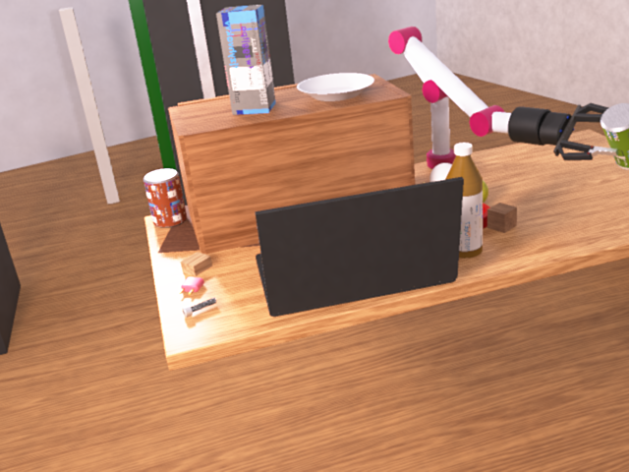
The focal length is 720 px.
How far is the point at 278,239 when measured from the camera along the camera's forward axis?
1.10 meters

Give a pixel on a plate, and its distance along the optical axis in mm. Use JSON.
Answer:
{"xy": [335, 86], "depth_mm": 1513}

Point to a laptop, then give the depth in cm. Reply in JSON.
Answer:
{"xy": [360, 246], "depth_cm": 114.1}

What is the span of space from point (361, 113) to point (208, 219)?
0.36m

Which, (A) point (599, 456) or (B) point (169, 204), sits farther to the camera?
(A) point (599, 456)

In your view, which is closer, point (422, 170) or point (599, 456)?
point (422, 170)

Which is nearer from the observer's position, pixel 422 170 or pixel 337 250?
pixel 337 250

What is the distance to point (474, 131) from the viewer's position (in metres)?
1.53

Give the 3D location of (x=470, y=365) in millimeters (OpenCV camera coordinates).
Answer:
(507, 421, 2322)

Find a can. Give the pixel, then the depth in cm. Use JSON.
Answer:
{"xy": [626, 136], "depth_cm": 126.5}

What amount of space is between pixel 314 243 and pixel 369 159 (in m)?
0.38

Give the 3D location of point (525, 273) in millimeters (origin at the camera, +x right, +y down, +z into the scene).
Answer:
(370, 66, 1249)

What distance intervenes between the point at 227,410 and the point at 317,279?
1222 mm

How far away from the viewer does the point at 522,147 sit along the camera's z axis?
5.837 ft

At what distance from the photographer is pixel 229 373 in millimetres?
2429

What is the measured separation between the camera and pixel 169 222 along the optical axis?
5.090ft

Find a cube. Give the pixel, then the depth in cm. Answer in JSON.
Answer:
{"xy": [501, 217], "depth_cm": 136.6}

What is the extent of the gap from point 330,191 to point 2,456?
1424 mm

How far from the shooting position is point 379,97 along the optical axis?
4.657 feet

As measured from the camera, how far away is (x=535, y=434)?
2009 millimetres

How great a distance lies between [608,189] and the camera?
1506 mm
